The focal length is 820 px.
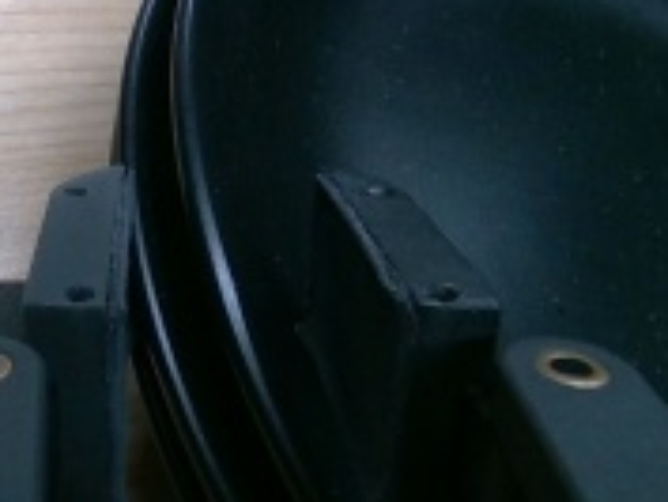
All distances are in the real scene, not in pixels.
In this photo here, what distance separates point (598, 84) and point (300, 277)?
11.8 centimetres

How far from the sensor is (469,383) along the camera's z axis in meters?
0.079

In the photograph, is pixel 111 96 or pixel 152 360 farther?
pixel 111 96

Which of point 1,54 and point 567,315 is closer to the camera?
point 1,54

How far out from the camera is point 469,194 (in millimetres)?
185

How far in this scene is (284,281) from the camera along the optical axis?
0.126 meters

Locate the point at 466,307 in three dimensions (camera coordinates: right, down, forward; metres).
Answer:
(0.011, 0.005, 0.077)

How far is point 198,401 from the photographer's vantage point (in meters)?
0.088

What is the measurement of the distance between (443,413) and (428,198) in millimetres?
102

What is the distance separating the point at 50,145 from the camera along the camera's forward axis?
0.497ft

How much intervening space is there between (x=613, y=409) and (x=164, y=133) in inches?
2.56

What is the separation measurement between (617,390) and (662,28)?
0.181 meters

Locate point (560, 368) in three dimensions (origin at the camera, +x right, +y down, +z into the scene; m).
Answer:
(0.018, 0.010, 0.076)

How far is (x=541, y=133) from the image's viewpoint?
0.203 meters

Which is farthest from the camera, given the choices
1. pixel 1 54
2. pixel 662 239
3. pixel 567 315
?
pixel 662 239

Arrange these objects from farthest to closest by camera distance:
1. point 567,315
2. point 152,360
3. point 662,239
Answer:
point 662,239 > point 567,315 > point 152,360

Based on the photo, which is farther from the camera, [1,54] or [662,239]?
[662,239]

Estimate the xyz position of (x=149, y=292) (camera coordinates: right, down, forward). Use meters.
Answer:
(-0.021, 0.005, 0.092)

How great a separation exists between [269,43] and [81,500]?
10.5 cm

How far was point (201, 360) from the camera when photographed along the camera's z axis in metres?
0.091

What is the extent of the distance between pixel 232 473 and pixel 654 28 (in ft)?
0.614

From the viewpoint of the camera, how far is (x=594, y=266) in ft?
0.629

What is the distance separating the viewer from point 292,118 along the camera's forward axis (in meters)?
0.157
